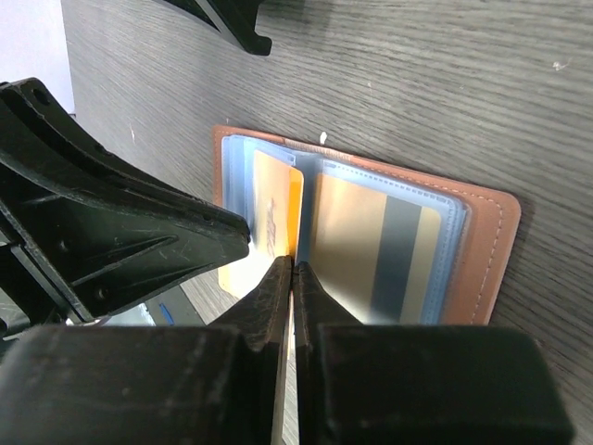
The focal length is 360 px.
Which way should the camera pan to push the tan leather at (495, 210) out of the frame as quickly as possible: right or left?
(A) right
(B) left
B
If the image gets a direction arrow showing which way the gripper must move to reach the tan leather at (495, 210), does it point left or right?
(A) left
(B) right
B
